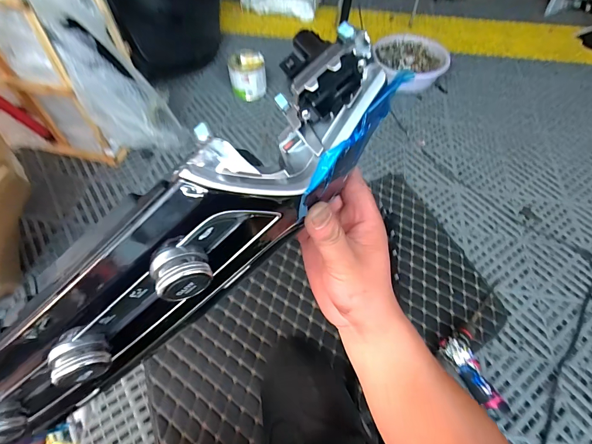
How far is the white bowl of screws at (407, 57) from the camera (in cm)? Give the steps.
Opposite edges: (375, 58), (450, 58)
Real size ≈ 38.6 cm
Size in the image = 450 - 375 = 75 px
Focal length ≈ 330 px
Depth = focal length * real size / size in the image = 330 * 38.6 / 75 = 169.8 cm
